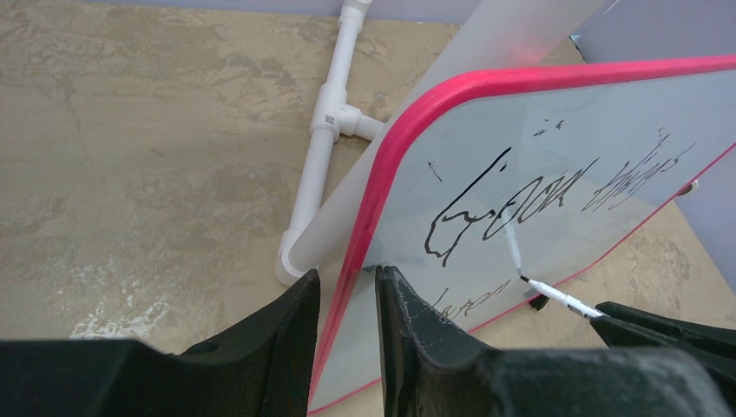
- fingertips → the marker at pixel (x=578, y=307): 222 mm
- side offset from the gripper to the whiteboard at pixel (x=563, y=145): right 85 mm
